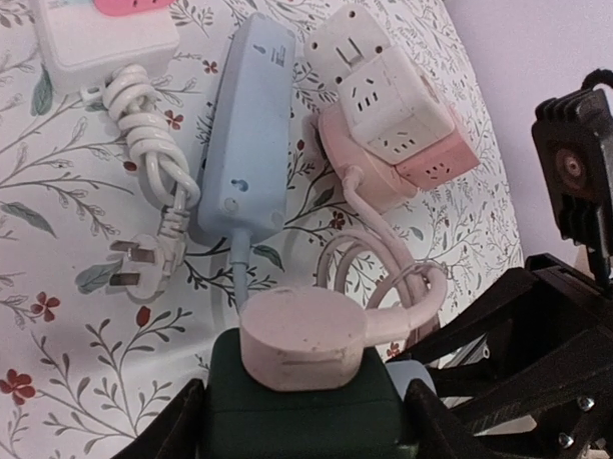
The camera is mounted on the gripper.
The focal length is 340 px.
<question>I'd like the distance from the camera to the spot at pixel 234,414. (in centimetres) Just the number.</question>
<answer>7.4</answer>
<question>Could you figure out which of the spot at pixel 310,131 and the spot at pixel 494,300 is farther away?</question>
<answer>spot at pixel 310,131</answer>
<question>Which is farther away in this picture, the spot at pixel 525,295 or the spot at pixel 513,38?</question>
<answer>spot at pixel 513,38</answer>
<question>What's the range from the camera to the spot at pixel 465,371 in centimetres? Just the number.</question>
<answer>14.4</answer>
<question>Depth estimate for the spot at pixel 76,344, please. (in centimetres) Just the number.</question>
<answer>14.1</answer>
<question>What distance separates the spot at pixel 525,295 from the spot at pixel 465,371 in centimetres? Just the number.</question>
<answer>4.8</answer>
